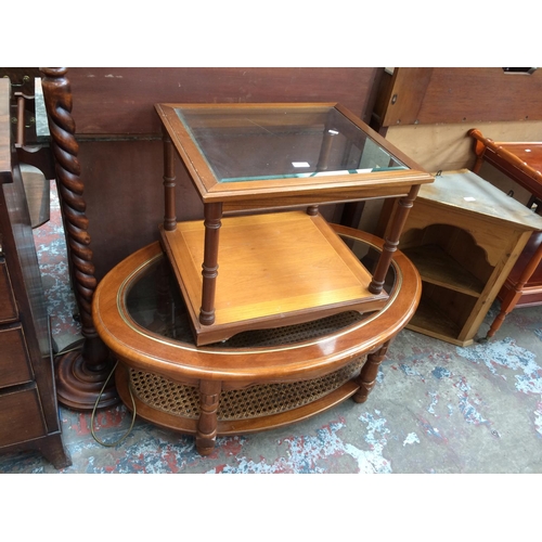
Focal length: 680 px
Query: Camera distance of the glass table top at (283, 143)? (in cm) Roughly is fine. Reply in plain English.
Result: From the lens, the glass table top at (283, 143) is about 180cm away.
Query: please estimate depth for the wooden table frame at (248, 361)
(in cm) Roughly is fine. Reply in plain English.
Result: Seen from the camera, the wooden table frame at (248, 361) lies at a depth of 176cm.
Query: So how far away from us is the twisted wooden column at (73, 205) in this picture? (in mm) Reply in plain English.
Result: The camera is separated from the twisted wooden column at (73, 205) by 1734mm.
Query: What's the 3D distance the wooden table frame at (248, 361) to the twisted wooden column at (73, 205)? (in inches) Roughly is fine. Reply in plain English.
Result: Straight-line distance, the wooden table frame at (248, 361) to the twisted wooden column at (73, 205): 24in.
